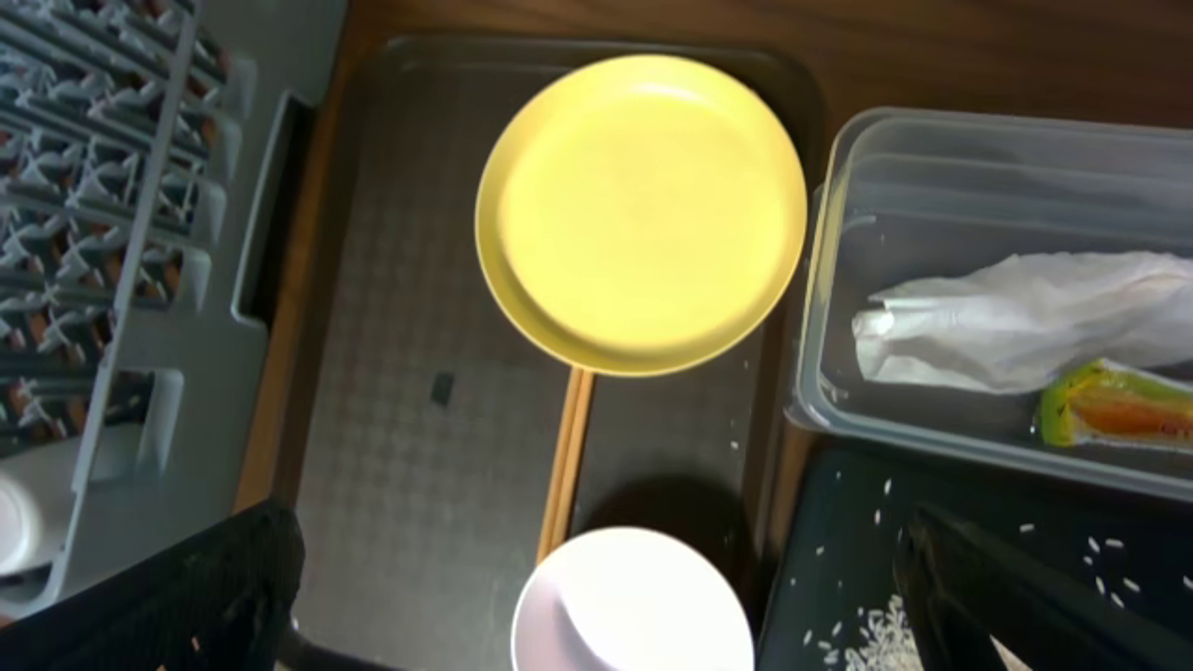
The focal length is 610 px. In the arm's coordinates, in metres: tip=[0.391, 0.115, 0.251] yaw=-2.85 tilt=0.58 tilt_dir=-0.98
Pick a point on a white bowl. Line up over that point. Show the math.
White bowl: at (634, 606)
Where the gripper would land: (677, 450)
Error right in the picture ≈ -0.025 m
Error up in the picture ≈ -0.086 m
Picture right, in the arm's axes = (cos(yaw), sin(yaw)) = (cos(-2.85), sin(-2.85)) = (-0.958, -0.287)
Picture up, in the arm's axes = (-sin(yaw), cos(yaw)) = (0.287, -0.958)
Move = error right · picture right + error up · picture up = -0.025 · (-0.958, -0.287) + (-0.086) · (0.287, -0.958) = (-0.001, 0.090) m
Goal = tip + move = (0.391, 0.115) + (-0.001, 0.090) = (0.390, 0.205) m
Length of the move = √((-0.001)² + 0.090²) = 0.090 m
Lined up already (within 0.02 m)? 0.090 ≥ 0.02, so no
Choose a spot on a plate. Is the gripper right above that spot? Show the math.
Plate: at (638, 209)
Where the gripper would land: (677, 450)
Error right in the picture ≈ -0.023 m
Error up in the picture ≈ 0.140 m
Picture right, in the arm's axes = (cos(yaw), sin(yaw)) = (cos(-2.85), sin(-2.85)) = (-0.958, -0.287)
Picture up, in the arm's axes = (-sin(yaw), cos(yaw)) = (0.287, -0.958)
Move = error right · picture right + error up · picture up = -0.023 · (-0.958, -0.287) + 0.140 · (0.287, -0.958) = (0.062, -0.128) m
Goal = tip + move = (0.391, 0.115) + (0.062, -0.128) = (0.453, -0.013) m
Length of the move = √(0.062² + (-0.128)²) = 0.142 m
Lined up (within 0.02 m)? 0.142 ≥ 0.02, so no
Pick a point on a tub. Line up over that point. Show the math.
Tub: at (830, 280)
Where the gripper would land: (677, 450)
Error right in the picture ≈ 0.072 m
Error up in the picture ≈ 0.080 m
Picture right, in the arm's axes = (cos(yaw), sin(yaw)) = (cos(-2.85), sin(-2.85)) = (-0.958, -0.287)
Picture up, in the arm's axes = (-sin(yaw), cos(yaw)) = (0.287, -0.958)
Move = error right · picture right + error up · picture up = 0.072 · (-0.958, -0.287) + 0.080 · (0.287, -0.958) = (-0.046, -0.097) m
Goal = tip + move = (0.391, 0.115) + (-0.046, -0.097) = (0.345, 0.018) m
Length of the move = √((-0.046)² + (-0.097)²) = 0.107 m
Lined up already (within 0.02 m)? 0.107 ≥ 0.02, so no
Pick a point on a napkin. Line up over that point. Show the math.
Napkin: at (1026, 317)
Where the gripper would land: (677, 450)
Error right in the picture ≈ 0.171 m
Error up in the picture ≈ 0.069 m
Picture right, in the arm's axes = (cos(yaw), sin(yaw)) = (cos(-2.85), sin(-2.85)) = (-0.958, -0.287)
Picture up, in the arm's axes = (-sin(yaw), cos(yaw)) = (0.287, -0.958)
Move = error right · picture right + error up · picture up = 0.171 · (-0.958, -0.287) + 0.069 · (0.287, -0.958) = (-0.144, -0.115) m
Goal = tip + move = (0.391, 0.115) + (-0.144, -0.115) = (0.247, 0.000) m
Length of the move = √((-0.144)² + (-0.115)²) = 0.184 m
Lined up already (within 0.02 m)? 0.184 ≥ 0.02, so no
